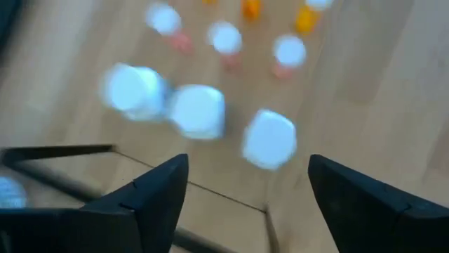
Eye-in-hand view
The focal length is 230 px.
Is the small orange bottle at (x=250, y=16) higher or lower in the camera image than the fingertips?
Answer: In the camera image, the small orange bottle at (x=250, y=16) appears higher than the fingertips.
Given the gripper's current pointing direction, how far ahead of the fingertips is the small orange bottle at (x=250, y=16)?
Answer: Around 20 cm forward.
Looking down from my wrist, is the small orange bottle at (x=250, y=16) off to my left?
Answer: nope
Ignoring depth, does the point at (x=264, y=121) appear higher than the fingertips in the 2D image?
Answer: Yep.
